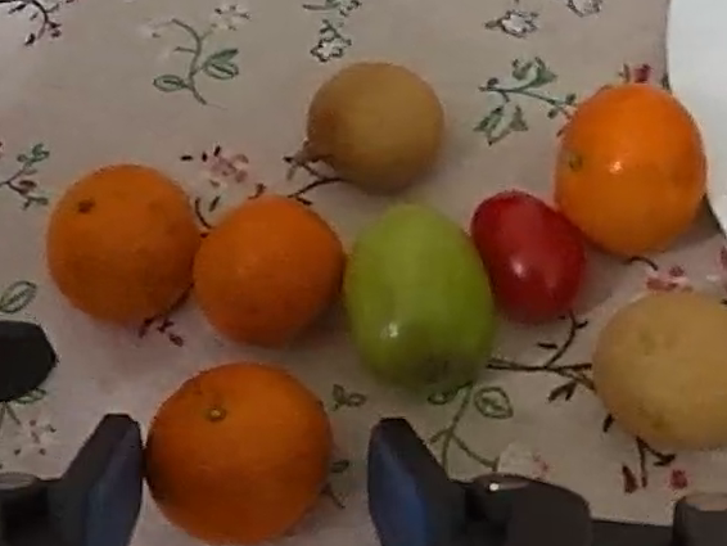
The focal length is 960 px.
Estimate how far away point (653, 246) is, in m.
0.17
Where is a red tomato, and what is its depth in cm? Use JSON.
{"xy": [529, 251], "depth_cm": 17.2}
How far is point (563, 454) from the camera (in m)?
0.16
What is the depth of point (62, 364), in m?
0.20
